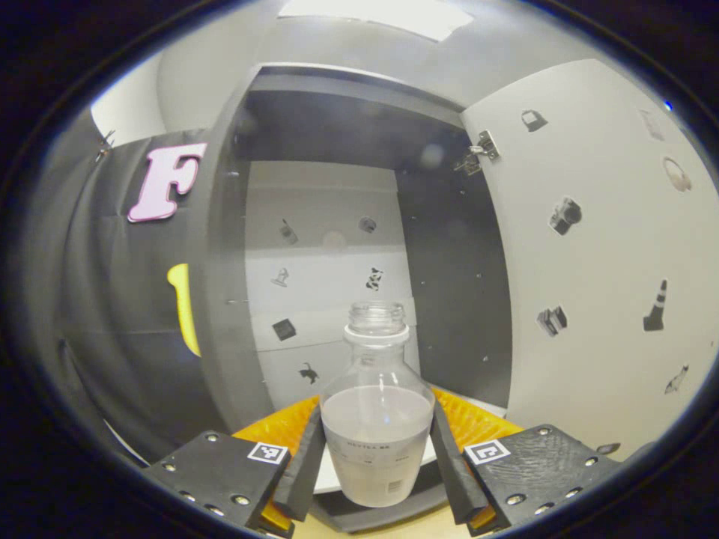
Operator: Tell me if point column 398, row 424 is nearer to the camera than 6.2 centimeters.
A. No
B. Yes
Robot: A
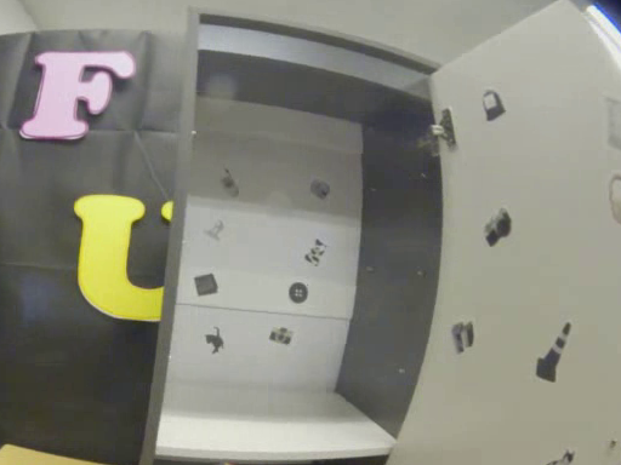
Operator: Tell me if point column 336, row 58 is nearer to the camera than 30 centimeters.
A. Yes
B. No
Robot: B
